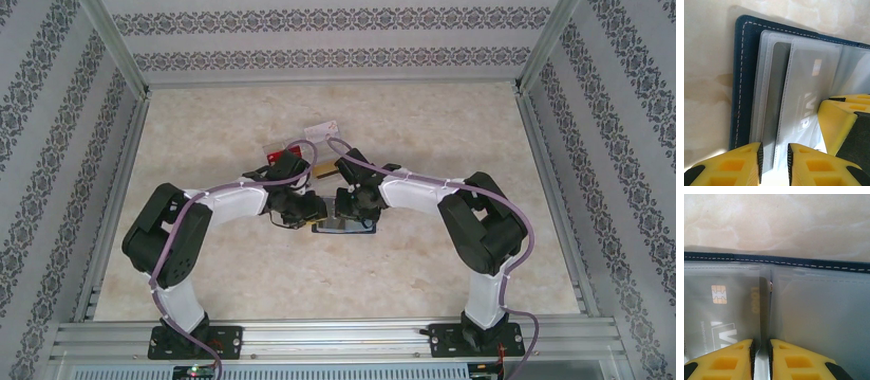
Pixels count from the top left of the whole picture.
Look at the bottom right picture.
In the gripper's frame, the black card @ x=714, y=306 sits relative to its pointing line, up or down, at 2.5 cm up.
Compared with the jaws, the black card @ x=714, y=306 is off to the left.
